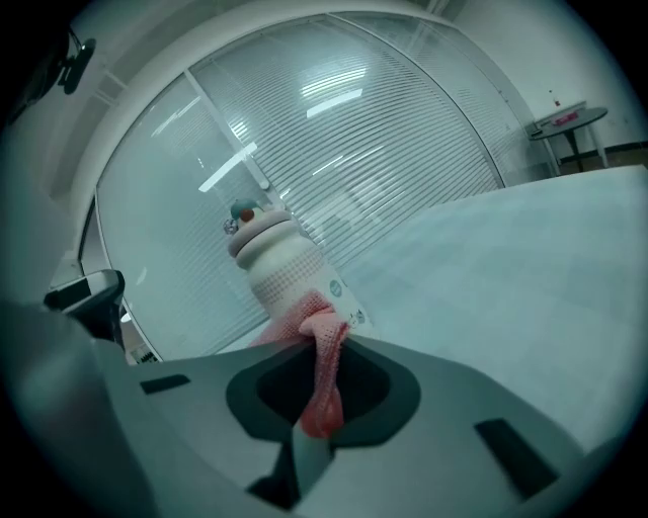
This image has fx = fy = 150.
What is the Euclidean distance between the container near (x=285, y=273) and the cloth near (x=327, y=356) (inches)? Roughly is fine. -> 3 in
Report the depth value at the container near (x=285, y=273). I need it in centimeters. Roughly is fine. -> 12 cm
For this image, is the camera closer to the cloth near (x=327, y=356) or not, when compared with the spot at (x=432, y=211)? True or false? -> True
